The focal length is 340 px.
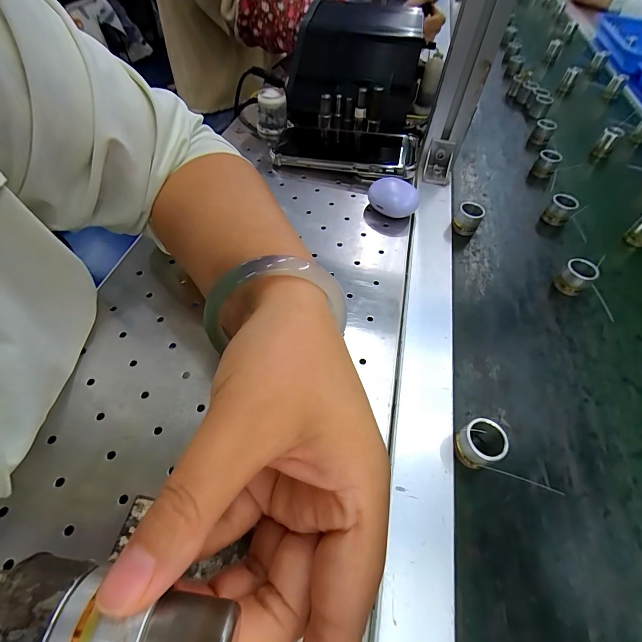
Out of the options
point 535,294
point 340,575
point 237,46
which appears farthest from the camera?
point 237,46

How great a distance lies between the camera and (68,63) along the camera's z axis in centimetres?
17.1

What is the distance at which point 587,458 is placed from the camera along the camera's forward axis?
0.225 meters

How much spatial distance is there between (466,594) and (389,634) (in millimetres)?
47

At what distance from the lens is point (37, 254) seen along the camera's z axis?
17.6 centimetres

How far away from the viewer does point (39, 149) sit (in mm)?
167

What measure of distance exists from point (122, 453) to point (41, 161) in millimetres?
166

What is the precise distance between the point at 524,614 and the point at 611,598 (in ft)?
0.166

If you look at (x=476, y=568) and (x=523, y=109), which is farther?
(x=523, y=109)

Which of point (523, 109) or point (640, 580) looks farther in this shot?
point (523, 109)

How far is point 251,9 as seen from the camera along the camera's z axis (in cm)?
54.7

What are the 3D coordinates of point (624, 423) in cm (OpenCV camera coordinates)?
(21.5, 7.2, 24.1)

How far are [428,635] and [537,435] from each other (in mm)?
139

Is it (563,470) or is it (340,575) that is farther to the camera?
(563,470)

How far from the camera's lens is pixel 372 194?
362 mm

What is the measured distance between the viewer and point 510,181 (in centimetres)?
40.1

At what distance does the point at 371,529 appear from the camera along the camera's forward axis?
108 mm

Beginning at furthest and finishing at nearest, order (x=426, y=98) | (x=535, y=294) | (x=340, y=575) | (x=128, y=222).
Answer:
1. (x=426, y=98)
2. (x=535, y=294)
3. (x=128, y=222)
4. (x=340, y=575)

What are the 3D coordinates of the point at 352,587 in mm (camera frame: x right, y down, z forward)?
(9, 81, 104)

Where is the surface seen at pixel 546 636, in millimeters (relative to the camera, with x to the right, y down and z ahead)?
(113, 158, 171)

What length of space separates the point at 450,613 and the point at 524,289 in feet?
0.820

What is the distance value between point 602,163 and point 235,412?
1.885 feet

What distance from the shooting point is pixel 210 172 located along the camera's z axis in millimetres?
233
